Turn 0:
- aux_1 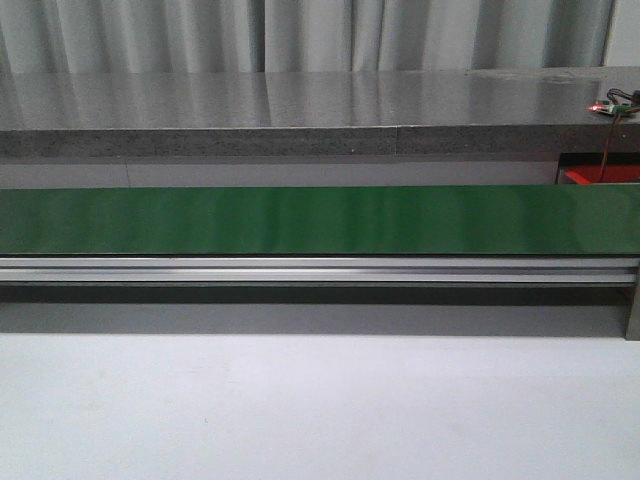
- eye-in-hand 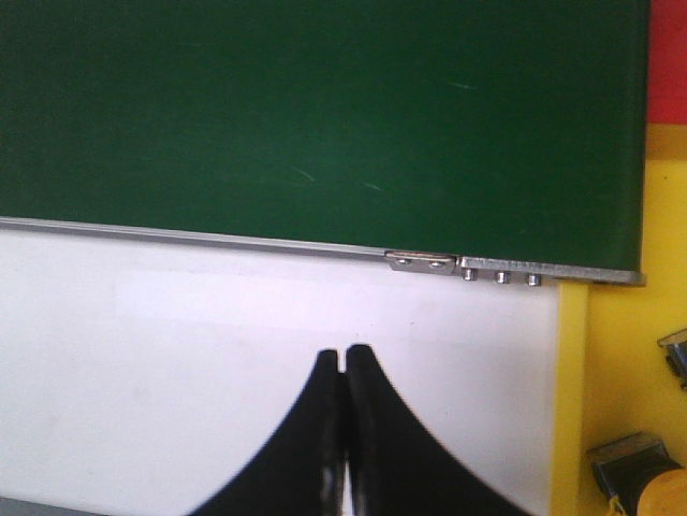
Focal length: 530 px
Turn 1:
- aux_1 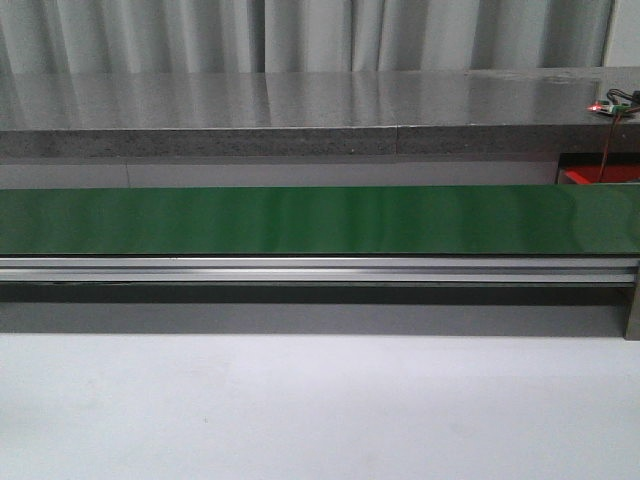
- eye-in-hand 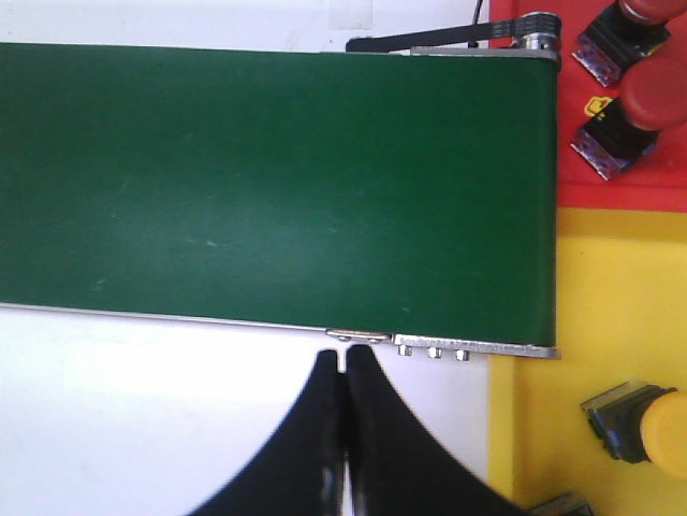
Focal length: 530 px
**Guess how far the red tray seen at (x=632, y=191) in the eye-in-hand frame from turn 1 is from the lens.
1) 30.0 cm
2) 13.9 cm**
1) 30.0 cm

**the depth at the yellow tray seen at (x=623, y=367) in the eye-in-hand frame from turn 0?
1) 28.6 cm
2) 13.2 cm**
1) 28.6 cm

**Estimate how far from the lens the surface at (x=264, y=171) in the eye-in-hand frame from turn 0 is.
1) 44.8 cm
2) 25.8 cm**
2) 25.8 cm

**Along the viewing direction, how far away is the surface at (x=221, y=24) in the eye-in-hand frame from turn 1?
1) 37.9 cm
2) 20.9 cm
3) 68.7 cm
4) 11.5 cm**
1) 37.9 cm

